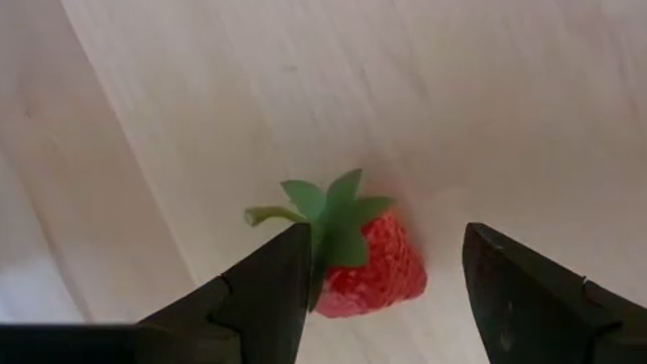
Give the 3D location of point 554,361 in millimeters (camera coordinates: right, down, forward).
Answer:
(36, 28, 66)

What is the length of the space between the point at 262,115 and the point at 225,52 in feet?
0.069

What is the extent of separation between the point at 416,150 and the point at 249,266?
61 mm

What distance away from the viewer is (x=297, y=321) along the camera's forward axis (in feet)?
0.293

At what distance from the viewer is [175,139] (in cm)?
13.8

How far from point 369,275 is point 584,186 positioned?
0.203 ft

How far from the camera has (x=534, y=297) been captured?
0.231 feet

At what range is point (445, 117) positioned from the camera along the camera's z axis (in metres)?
0.115

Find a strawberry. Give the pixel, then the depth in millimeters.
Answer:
(354, 250), 120 millimeters

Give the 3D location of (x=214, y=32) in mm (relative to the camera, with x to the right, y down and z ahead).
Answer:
(-31, -43, 126)

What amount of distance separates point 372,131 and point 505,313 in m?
0.060

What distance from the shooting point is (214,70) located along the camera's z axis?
5.07 inches

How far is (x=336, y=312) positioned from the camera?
0.124 m

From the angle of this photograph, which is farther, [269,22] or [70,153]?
[70,153]

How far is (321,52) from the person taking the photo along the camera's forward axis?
11.9 centimetres

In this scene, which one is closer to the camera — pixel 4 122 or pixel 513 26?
pixel 513 26

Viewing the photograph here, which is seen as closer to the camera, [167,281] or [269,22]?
[269,22]

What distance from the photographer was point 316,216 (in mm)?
128
